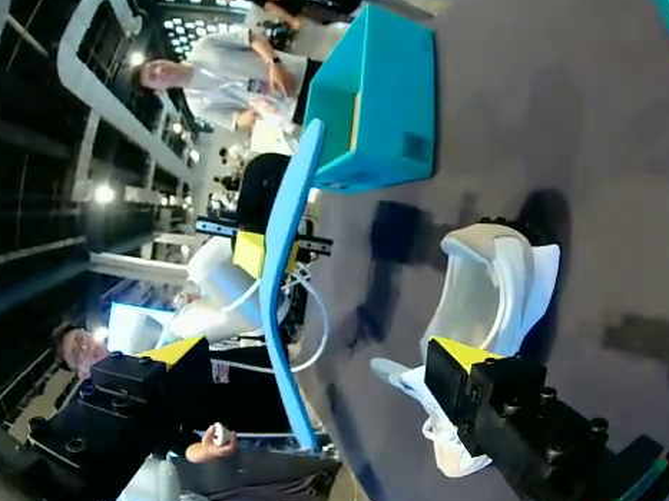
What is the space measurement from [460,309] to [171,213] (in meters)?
7.330

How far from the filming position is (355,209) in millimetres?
724

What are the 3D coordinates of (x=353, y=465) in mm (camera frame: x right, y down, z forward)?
(49, 495, 562)

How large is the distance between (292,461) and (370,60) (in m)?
2.823

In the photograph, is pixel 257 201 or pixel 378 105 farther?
pixel 378 105

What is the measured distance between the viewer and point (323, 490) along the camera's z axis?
2295 millimetres

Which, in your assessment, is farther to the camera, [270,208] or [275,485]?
[275,485]

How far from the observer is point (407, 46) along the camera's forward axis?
0.422 meters

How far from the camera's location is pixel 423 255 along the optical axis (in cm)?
46.4

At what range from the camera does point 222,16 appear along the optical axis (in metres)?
5.086

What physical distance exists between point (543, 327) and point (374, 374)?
371 millimetres

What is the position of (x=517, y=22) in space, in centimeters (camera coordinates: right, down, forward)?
(25.4, -29.9, 26.0)

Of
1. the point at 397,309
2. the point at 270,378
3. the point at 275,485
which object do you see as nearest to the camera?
the point at 397,309

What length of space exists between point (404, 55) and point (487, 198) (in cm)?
28.3

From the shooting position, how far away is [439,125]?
0.442 meters

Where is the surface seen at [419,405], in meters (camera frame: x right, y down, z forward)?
(0.133, 0.244, 0.415)

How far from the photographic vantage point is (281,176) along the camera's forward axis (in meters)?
0.294

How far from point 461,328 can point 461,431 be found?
22.0 centimetres

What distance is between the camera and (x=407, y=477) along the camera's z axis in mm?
390

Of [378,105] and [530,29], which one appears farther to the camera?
[378,105]

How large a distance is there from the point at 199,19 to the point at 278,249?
7868 millimetres

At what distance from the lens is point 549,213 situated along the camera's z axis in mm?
257

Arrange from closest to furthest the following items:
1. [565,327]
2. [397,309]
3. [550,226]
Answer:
[565,327], [550,226], [397,309]
